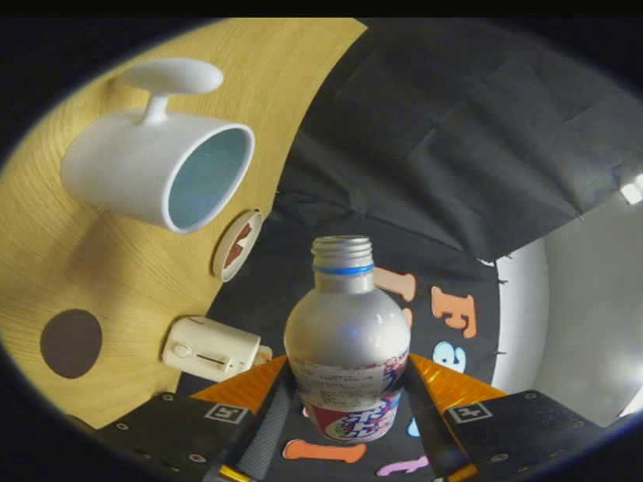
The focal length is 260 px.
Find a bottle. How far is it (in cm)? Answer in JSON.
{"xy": [348, 329], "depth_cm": 10.2}
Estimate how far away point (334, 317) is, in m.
0.105
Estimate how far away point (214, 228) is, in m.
0.398
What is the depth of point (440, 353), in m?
0.892
